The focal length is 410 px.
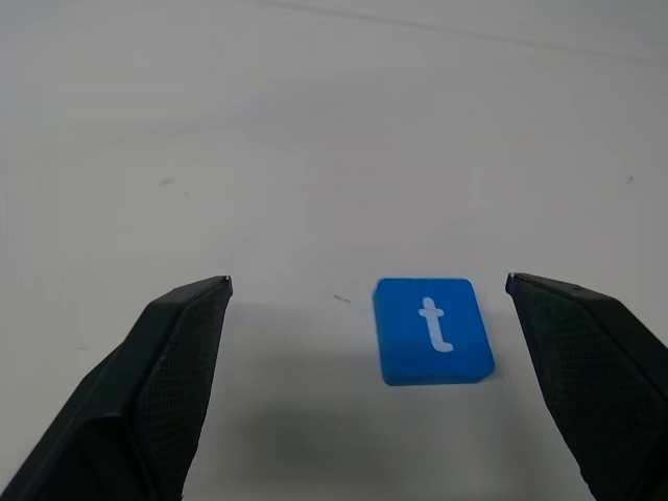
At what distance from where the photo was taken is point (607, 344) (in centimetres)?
6.7

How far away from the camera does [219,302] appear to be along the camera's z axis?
94 mm

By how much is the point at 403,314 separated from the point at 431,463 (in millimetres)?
41

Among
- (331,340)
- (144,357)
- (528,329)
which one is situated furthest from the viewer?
(331,340)

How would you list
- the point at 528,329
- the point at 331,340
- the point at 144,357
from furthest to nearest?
the point at 331,340, the point at 528,329, the point at 144,357

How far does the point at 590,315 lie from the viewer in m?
0.07

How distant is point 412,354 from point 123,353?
7.9 centimetres

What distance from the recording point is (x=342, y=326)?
0.13m

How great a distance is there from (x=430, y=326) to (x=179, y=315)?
0.08 meters

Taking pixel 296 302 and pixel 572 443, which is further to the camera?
pixel 296 302

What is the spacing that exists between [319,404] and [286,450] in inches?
0.65

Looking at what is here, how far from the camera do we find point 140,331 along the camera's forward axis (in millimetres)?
69

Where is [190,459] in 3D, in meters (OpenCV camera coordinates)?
(-0.025, 0.039, 0.075)

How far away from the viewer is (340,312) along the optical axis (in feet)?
0.43

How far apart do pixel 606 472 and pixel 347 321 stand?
75 mm

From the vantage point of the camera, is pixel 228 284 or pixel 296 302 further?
pixel 296 302

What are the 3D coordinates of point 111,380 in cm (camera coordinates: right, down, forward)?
(-3.2, 1.9, 6.0)

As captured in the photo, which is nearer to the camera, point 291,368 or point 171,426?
point 171,426

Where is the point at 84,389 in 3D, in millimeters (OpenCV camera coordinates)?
(-36, 21, 60)

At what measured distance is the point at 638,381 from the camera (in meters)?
0.06

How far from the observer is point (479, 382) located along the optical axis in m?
0.12

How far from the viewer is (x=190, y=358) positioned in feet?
0.25
